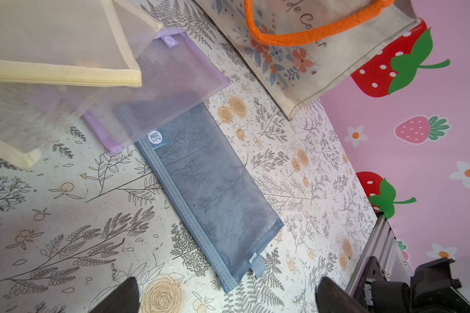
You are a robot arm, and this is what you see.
Q: how far are the fingertips from the bag at (298, 72) (cm)?
=> 36.5 centimeters
Figure out whether the round white label at (155, 136) lies left or right of the hand.
=> Left
Find how much the round white label at (155, 136) is above or below the end effector axis, per the wrist camera. [cm]
=> Up: 2.6 centimeters
Let me know the depth of the round white label at (155, 136). [cm]
=> 22.4 centimeters
